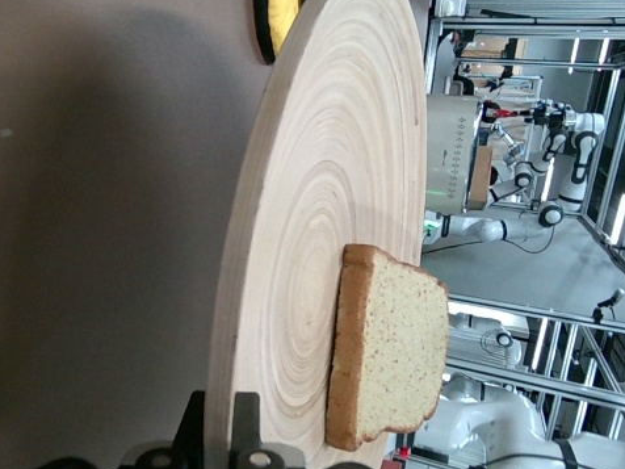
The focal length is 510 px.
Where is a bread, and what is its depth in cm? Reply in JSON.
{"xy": [391, 325], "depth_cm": 30.9}
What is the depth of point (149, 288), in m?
0.286
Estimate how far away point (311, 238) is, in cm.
24.4
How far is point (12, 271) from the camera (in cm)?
19.3
